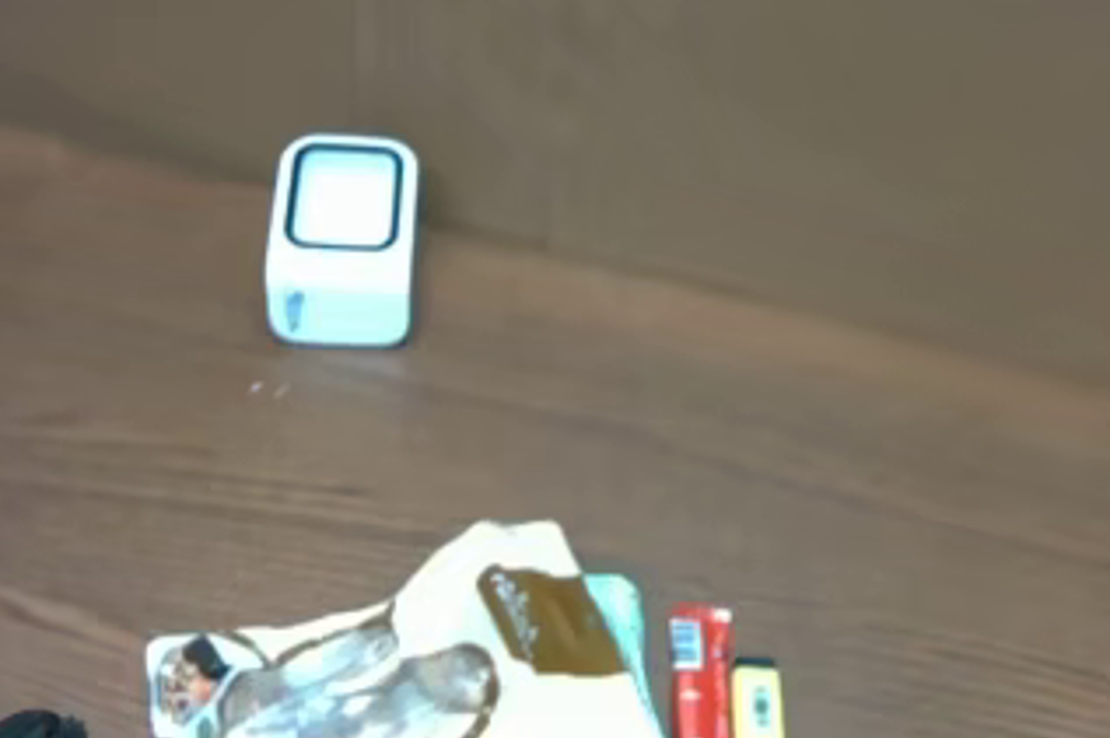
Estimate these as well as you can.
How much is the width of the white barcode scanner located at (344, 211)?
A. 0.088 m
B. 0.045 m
A.
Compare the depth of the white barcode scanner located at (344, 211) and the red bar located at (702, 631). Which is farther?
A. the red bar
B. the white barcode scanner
B.
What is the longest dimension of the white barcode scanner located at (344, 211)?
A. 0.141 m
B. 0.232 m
A.
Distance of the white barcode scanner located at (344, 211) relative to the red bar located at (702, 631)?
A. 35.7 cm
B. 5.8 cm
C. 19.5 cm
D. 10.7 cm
A.
